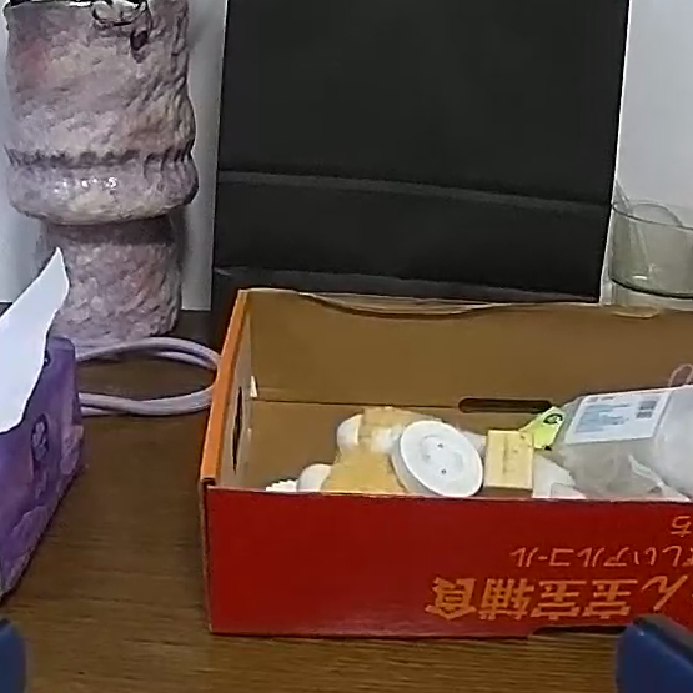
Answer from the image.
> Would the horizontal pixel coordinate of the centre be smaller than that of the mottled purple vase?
no
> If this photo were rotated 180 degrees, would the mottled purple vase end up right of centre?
yes
